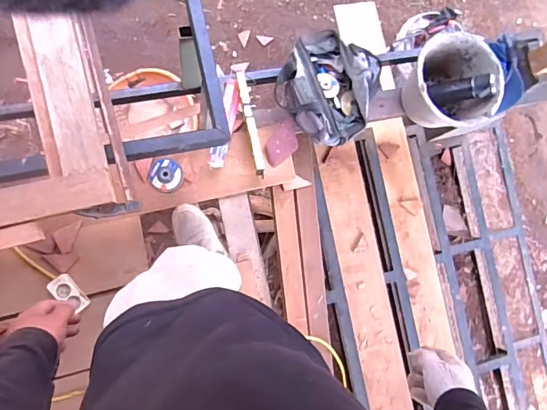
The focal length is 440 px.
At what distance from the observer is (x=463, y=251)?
2.114m

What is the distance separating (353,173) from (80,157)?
3.503ft

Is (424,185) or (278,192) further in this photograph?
(424,185)

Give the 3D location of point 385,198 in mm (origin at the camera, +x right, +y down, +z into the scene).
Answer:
(437, -24, 1695)

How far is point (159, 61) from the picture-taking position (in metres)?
2.038

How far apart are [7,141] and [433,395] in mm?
1909

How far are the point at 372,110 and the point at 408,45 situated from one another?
1.816ft

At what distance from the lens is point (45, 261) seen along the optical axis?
1204 mm

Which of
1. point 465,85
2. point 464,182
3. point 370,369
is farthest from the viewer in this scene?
point 464,182

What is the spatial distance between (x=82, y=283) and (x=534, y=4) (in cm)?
253.3

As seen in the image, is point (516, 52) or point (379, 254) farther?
point (379, 254)

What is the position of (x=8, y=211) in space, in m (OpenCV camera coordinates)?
(-0.443, 0.011, 0.735)

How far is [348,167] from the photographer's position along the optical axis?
5.294 feet

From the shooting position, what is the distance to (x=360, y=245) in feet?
5.293

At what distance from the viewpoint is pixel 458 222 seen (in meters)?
2.014

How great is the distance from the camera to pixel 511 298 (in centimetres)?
215.6

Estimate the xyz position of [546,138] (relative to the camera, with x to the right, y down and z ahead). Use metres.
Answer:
(1.425, -0.348, 2.250)

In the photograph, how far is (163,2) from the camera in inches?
77.13

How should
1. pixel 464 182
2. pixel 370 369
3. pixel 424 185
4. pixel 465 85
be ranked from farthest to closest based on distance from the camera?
1. pixel 464 182
2. pixel 424 185
3. pixel 370 369
4. pixel 465 85

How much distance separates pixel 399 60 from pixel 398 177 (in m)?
0.482

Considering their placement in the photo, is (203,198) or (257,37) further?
(257,37)

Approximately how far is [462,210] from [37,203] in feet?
6.334

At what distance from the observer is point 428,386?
0.607m
